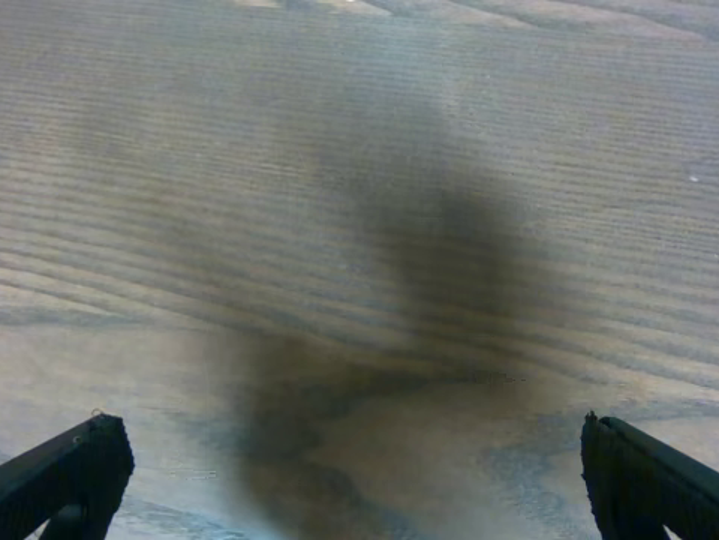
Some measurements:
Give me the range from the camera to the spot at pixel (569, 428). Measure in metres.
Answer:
0.184 metres
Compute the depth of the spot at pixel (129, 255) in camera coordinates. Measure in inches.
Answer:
8.4 inches
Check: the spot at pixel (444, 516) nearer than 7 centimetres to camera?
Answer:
Nope
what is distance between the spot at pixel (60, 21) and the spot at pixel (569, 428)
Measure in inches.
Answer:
12.8 inches
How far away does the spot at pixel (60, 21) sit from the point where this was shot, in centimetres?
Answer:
26.4 centimetres
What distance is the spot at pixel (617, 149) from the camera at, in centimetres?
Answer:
22.6 centimetres
